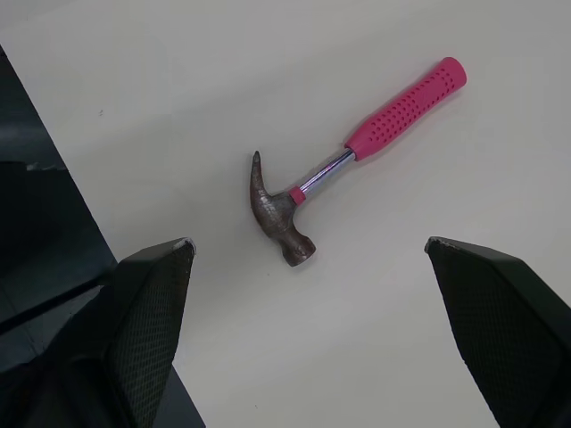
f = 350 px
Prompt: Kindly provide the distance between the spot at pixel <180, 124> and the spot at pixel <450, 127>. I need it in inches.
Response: 7.2 inches

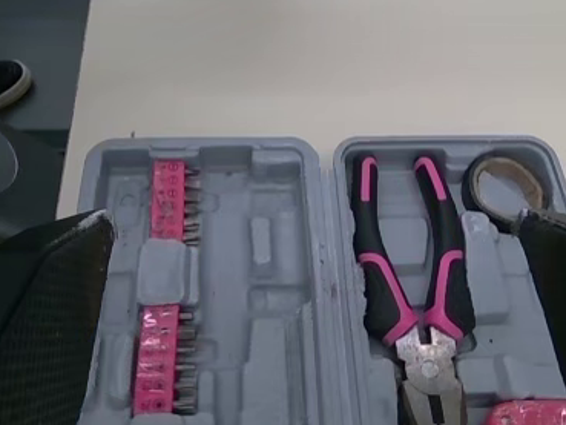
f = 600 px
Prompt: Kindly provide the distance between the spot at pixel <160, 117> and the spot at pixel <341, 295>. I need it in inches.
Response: 5.3 inches

